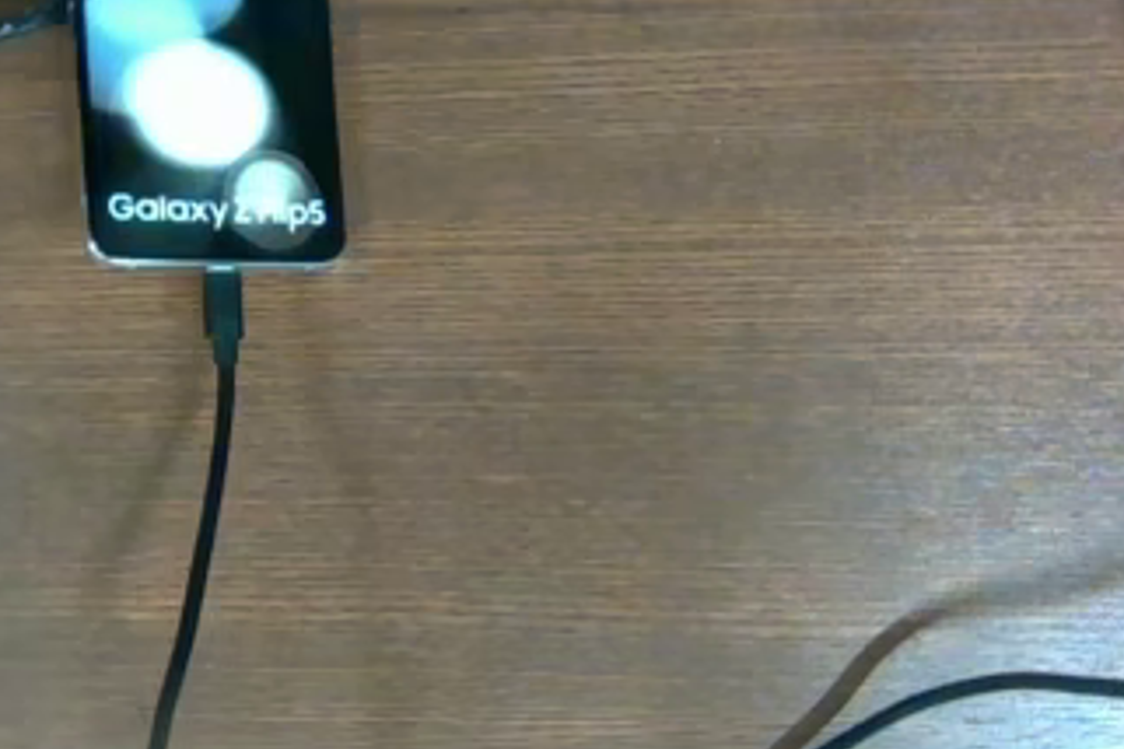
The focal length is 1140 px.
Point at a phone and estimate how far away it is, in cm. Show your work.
Pixel: (211, 96)
Edges: (83, 124), (335, 104)
Size in pixels = √((335 - 83)² + (124 - 104)²) = 253 px
Real size ≈ 7.2 cm
Distance = focal length · real size / size in pixels = 1140 · 7.2 / 253 = 32.4 cm
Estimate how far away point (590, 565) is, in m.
0.318
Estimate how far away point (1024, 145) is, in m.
0.311
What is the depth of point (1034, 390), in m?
0.309
